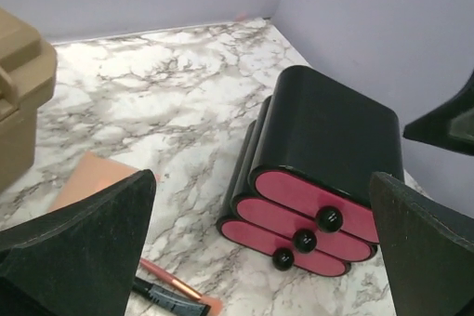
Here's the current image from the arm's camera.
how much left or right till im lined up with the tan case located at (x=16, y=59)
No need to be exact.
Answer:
0.21 meters left
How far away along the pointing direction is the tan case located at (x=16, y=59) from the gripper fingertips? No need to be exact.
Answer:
0.16 meters
